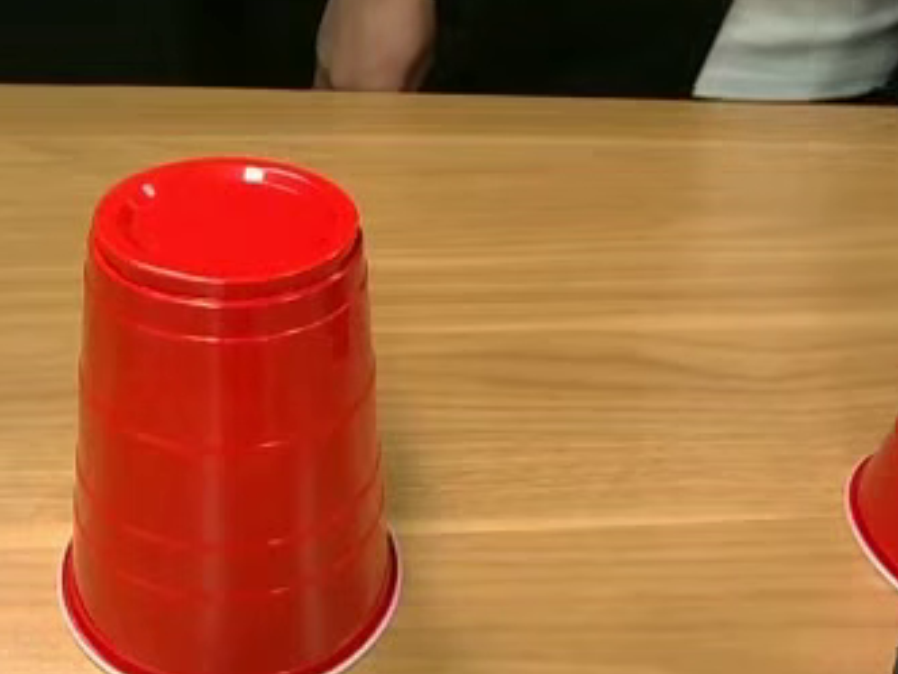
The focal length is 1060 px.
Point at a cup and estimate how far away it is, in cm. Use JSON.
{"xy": [228, 561], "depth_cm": 24.9}
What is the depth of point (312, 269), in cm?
23.0
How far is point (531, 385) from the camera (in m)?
0.39
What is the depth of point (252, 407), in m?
0.23
